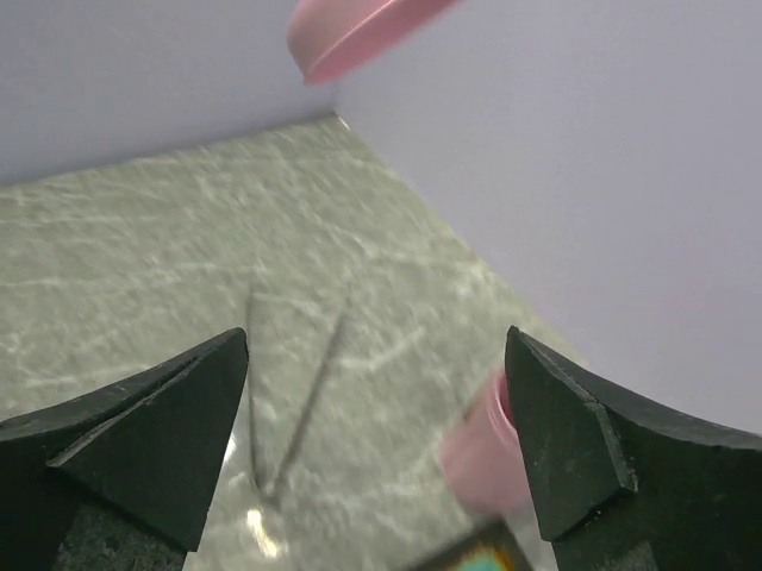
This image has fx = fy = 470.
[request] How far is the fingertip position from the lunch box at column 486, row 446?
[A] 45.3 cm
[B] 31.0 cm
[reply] B
